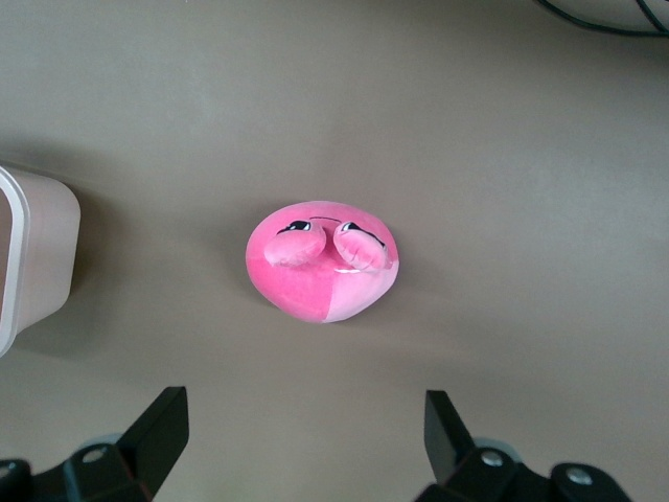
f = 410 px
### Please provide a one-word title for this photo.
Plushie

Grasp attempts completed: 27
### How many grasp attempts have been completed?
A total of 27 grasp attempts have been completed.

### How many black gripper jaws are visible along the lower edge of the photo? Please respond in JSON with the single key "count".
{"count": 2}

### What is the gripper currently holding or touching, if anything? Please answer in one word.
Nothing

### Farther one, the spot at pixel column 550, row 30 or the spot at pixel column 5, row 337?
spot at pixel column 550, row 30

